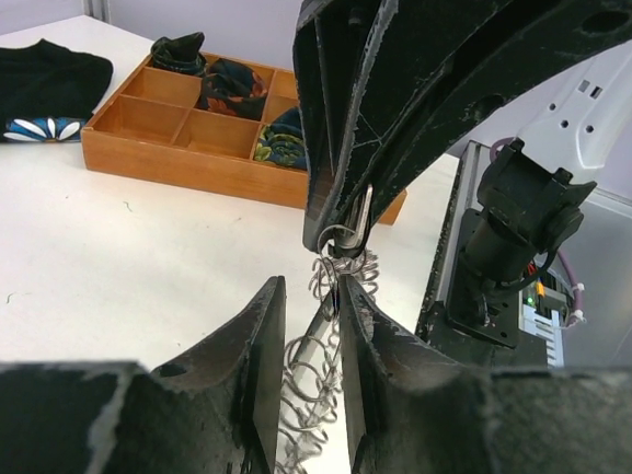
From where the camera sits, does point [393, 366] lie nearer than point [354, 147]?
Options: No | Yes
Yes
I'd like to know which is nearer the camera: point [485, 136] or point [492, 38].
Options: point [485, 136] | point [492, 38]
point [492, 38]
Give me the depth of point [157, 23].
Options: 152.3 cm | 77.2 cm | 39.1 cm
77.2 cm
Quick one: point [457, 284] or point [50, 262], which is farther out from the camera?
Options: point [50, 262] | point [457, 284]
point [457, 284]
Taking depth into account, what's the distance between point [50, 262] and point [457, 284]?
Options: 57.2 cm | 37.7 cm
37.7 cm
